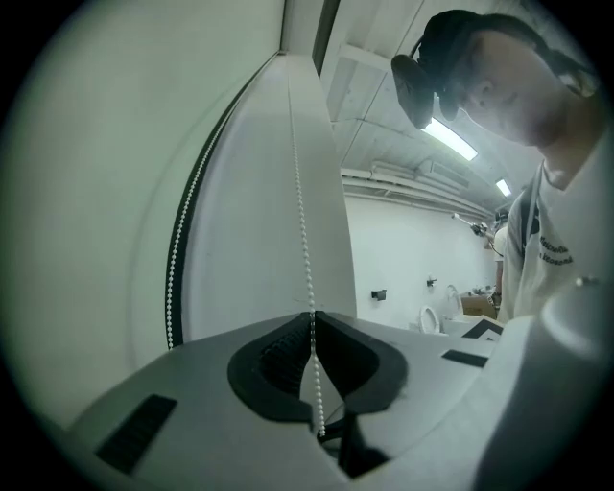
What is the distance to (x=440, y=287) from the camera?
1.833 meters

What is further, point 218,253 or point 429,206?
point 429,206

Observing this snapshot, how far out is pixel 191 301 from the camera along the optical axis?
150 millimetres

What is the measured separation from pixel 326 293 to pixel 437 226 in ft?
10.370

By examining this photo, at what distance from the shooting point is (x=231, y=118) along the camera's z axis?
238 millimetres

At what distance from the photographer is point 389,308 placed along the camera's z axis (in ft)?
5.357

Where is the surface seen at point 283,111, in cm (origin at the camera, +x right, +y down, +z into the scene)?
(-5.4, -29.3, 25.2)

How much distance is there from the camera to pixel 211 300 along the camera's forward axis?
6.09 inches

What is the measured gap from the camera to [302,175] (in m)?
0.209

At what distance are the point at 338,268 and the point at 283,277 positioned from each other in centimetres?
6.9

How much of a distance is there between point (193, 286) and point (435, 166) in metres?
2.637

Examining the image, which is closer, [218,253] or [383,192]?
[218,253]

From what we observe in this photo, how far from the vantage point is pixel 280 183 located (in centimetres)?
20.2

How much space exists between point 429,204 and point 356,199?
60.68 inches

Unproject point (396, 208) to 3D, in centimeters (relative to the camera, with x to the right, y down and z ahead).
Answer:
(143.6, -57.6, 210.3)

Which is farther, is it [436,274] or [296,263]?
[436,274]

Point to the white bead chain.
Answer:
(307, 260)

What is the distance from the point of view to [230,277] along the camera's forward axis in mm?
165
